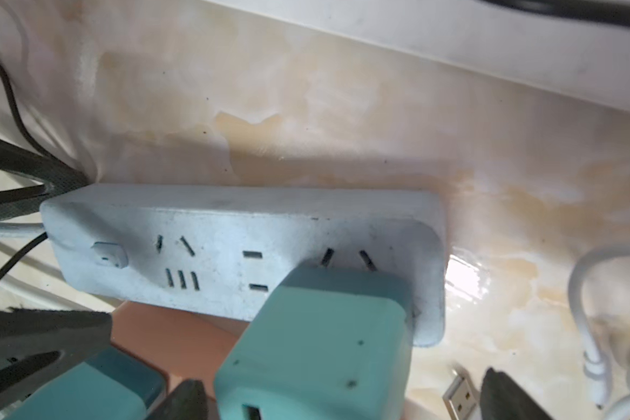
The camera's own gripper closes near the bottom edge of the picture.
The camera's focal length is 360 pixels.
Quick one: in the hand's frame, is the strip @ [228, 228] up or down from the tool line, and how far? up by 2.0 cm
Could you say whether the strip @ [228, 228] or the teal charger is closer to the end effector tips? teal charger
